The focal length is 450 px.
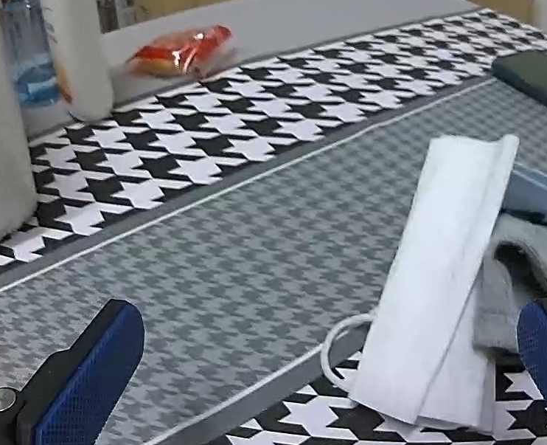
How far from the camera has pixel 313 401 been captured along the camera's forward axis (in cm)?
16.0

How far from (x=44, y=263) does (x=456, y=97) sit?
11.74 inches

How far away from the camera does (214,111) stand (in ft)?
1.001

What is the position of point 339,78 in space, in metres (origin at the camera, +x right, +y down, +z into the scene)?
(0.050, -0.110, 0.335)

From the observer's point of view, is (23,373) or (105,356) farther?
(23,373)

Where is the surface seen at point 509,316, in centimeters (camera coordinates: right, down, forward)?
(7.9, 3.4, 13.9)

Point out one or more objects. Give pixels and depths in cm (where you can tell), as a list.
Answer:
- water bottle [24,54]
- white cloth [444,284]: 15.1 cm
- red packet [183,47]: 33.5 cm
- red-capped pump bottle [68,3]: 24.1 cm

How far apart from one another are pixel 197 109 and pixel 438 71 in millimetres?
200

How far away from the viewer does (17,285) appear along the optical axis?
0.200 meters

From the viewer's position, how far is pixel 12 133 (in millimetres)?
213

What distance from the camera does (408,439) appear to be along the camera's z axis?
0.146m

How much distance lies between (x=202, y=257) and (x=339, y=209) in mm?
74

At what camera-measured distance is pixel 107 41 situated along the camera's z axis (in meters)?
0.410

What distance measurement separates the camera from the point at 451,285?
0.149 meters

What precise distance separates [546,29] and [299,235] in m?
1.152

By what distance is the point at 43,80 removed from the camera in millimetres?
320

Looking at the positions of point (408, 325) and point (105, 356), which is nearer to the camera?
point (105, 356)

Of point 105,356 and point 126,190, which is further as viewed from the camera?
point 126,190
